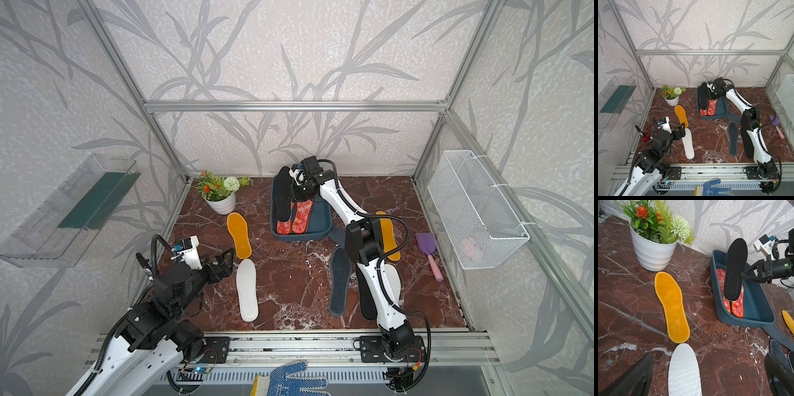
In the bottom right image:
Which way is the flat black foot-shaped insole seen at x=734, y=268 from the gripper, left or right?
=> right
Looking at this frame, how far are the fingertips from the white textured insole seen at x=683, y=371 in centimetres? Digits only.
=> 20.3
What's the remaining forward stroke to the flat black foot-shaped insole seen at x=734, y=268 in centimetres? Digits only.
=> 32.0
